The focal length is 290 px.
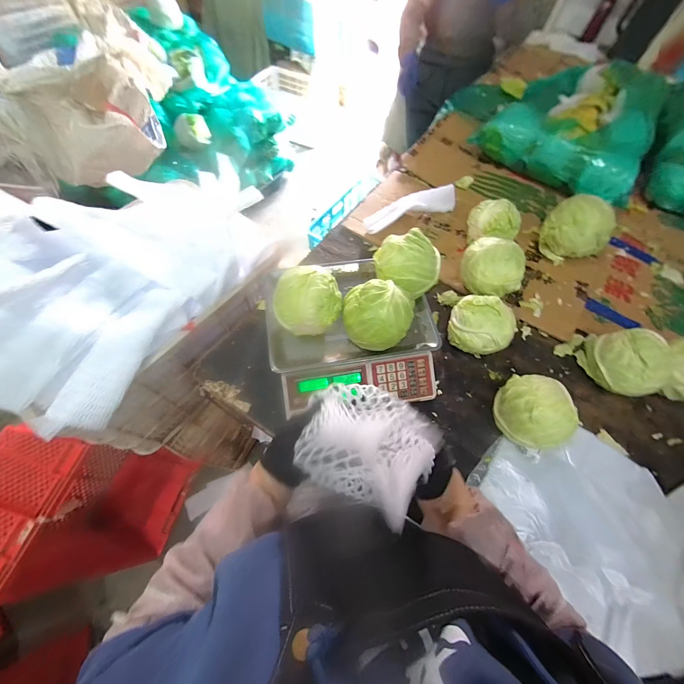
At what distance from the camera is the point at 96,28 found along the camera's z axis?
0.89 m

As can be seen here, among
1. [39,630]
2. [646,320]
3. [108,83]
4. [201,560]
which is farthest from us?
[39,630]

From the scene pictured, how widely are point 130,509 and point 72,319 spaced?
1166 mm

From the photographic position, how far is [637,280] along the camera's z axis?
85.2 cm

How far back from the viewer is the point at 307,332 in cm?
53.1

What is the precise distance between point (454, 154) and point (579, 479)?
1.05 m

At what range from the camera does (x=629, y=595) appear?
0.51 metres

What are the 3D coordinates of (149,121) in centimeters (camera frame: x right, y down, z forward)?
(-67.6, -77.6, 103.5)

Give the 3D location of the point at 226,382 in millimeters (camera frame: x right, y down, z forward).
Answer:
(-252, 88, 643)

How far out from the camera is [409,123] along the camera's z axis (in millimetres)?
1522

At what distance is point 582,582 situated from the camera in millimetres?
505

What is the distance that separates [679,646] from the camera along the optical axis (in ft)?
1.58

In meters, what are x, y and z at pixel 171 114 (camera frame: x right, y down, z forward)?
(-0.953, -1.269, 1.640)

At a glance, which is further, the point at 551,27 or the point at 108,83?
the point at 551,27

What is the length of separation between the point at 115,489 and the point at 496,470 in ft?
4.89

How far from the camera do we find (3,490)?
2.594ft

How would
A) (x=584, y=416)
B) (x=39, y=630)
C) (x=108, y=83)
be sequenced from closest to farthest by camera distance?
1. (x=584, y=416)
2. (x=108, y=83)
3. (x=39, y=630)

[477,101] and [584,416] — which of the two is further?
[477,101]

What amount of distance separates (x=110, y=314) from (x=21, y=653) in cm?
145.2

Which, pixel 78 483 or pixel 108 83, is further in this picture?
pixel 78 483

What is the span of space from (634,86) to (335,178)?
1.94 metres

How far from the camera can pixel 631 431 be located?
0.66 meters

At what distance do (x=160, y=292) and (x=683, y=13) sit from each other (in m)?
2.20
